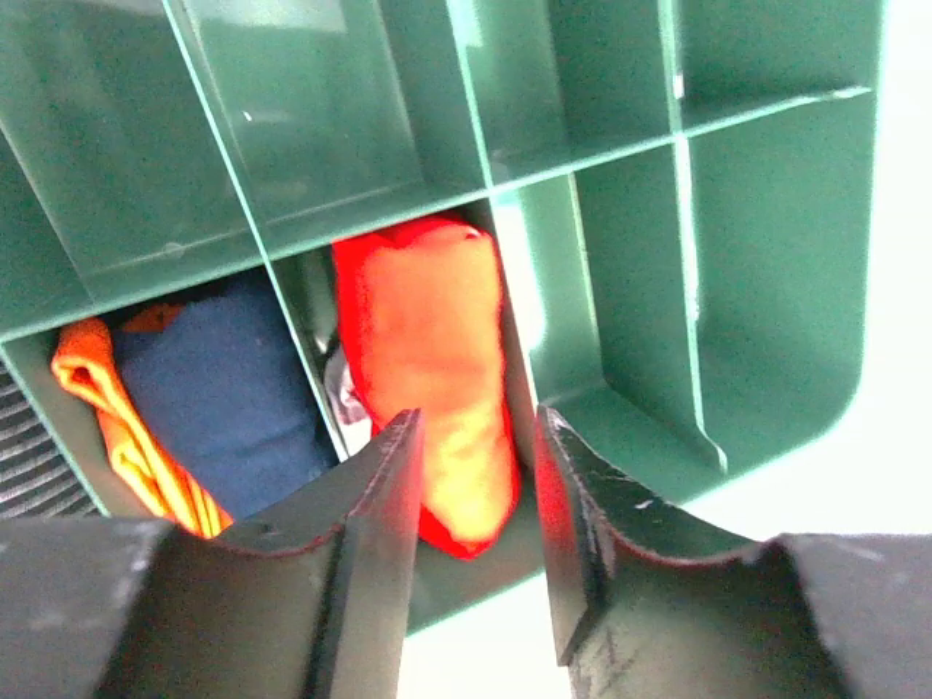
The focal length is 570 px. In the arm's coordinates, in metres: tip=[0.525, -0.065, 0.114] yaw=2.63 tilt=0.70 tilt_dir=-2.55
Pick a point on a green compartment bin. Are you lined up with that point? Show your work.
Green compartment bin: at (661, 159)
Spot straight below the gripper: (460, 407)
Error right in the picture ≈ 0.067 m
Error up in the picture ≈ 0.068 m
Picture right, in the arm's axes = (cos(yaw), sin(yaw)) = (cos(2.63), sin(2.63)) = (-0.872, 0.490)
Picture up, in the arm's axes = (-sin(yaw), cos(yaw)) = (-0.490, -0.872)
Move = error right * picture right + error up * picture up = 0.067 * (-0.872, 0.490) + 0.068 * (-0.490, -0.872) = (-0.092, -0.026) m
Target = tip + move = (0.525, -0.065) + (-0.092, -0.026) = (0.433, -0.091) m
Length of the move = sqrt((-0.092)^2 + (-0.026)^2) = 0.096 m
Lined up (within 0.02 m)? 0.096 >= 0.02, so no
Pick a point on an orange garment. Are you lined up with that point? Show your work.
Orange garment: at (418, 283)
Spot straight below the gripper: (460, 407)
Error right in the picture ≈ -0.011 m
Error up in the picture ≈ 0.035 m
Picture right, in the arm's axes = (cos(yaw), sin(yaw)) = (cos(2.63), sin(2.63)) = (-0.872, 0.490)
Picture up, in the arm's axes = (-sin(yaw), cos(yaw)) = (-0.490, -0.872)
Move = error right * picture right + error up * picture up = -0.011 * (-0.872, 0.490) + 0.035 * (-0.490, -0.872) = (-0.008, -0.036) m
Target = tip + move = (0.525, -0.065) + (-0.008, -0.036) = (0.517, -0.101) m
Length of the move = sqrt((-0.008)^2 + (-0.036)^2) = 0.037 m
Lined up (within 0.02 m)? 0.037 >= 0.02, so no
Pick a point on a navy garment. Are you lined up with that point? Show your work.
Navy garment: at (214, 385)
Spot straight below the gripper: (460, 407)
Error right in the picture ≈ -0.064 m
Error up in the picture ≈ 0.011 m
Picture right, in the arm's axes = (cos(yaw), sin(yaw)) = (cos(2.63), sin(2.63)) = (-0.872, 0.490)
Picture up, in the arm's axes = (-sin(yaw), cos(yaw)) = (-0.490, -0.872)
Move = error right * picture right + error up * picture up = -0.064 * (-0.872, 0.490) + 0.011 * (-0.490, -0.872) = (0.050, -0.041) m
Target = tip + move = (0.525, -0.065) + (0.050, -0.041) = (0.575, -0.106) m
Length of the move = sqrt(0.050^2 + (-0.041)^2) = 0.065 m
Lined up (within 0.02 m)? 0.065 >= 0.02, so no
